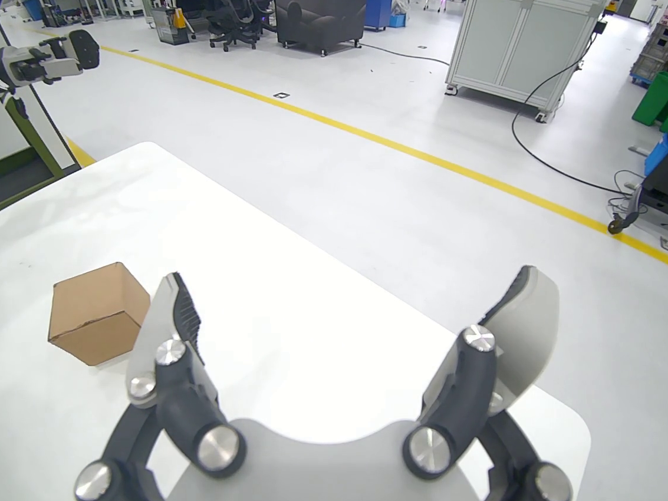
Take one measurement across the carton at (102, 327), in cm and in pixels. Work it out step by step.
Physical size ≈ 11.3 cm
Opposite edges: (83, 273), (113, 358)
Apparent size = √((113 − 83)² + (358 − 273)²) = 90 px
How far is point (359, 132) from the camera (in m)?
2.05
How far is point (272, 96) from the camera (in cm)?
232.5
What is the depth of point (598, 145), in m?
2.19
